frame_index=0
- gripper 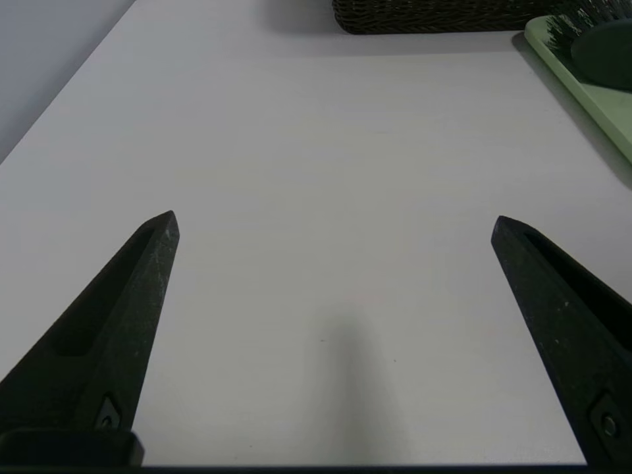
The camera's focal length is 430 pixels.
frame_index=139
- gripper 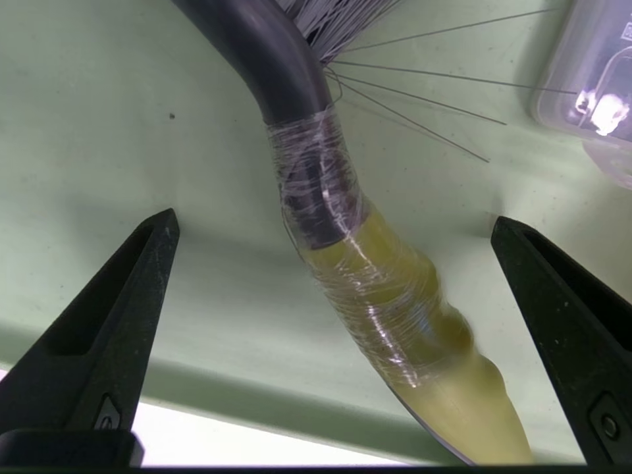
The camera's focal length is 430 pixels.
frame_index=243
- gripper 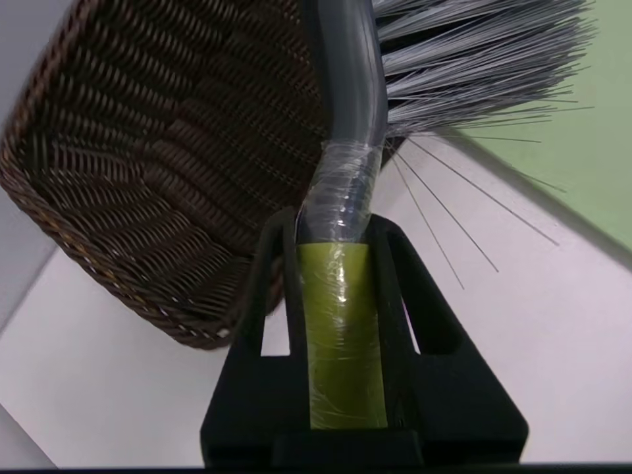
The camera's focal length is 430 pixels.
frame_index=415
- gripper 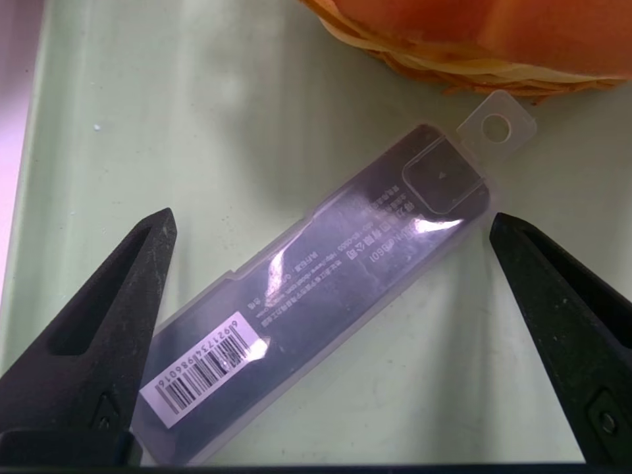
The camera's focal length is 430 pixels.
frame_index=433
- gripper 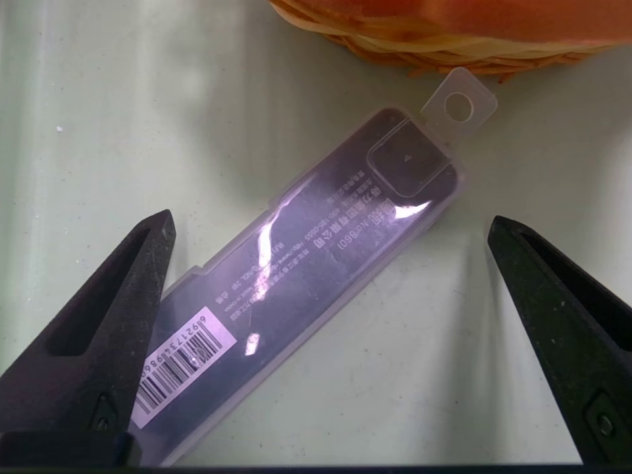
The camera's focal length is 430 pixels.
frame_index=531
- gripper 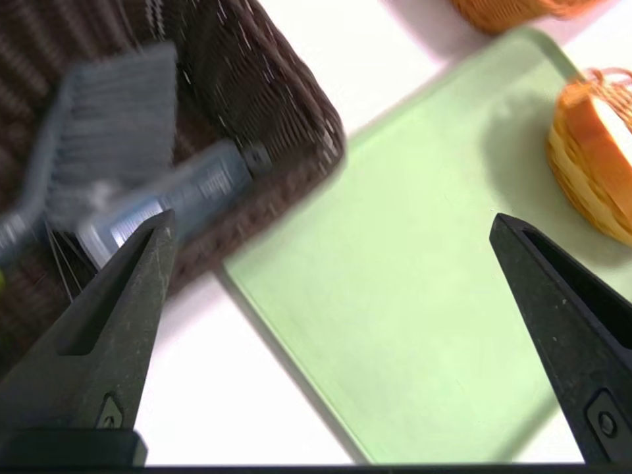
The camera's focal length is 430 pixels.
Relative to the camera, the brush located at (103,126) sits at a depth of 23 centimetres.
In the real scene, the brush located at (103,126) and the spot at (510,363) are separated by 33 centimetres, point to point.
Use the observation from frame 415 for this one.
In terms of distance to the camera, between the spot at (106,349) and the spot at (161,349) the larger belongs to the spot at (161,349).
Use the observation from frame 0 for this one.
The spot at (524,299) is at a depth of 11 centimetres.
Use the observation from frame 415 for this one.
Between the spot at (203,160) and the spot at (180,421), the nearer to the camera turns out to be the spot at (180,421).
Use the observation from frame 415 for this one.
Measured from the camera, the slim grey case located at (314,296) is 12 centimetres away.
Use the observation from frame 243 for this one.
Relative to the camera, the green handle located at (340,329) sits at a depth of 11 centimetres.
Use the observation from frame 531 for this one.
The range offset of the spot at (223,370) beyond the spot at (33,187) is 8 centimetres.
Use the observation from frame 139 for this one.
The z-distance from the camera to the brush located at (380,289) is 10 centimetres.
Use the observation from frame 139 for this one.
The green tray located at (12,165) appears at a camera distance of 12 centimetres.
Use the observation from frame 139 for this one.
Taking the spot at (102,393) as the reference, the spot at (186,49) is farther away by 4 centimetres.
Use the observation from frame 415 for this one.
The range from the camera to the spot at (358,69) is 15 centimetres.
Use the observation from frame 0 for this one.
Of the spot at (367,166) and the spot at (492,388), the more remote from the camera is the spot at (367,166).
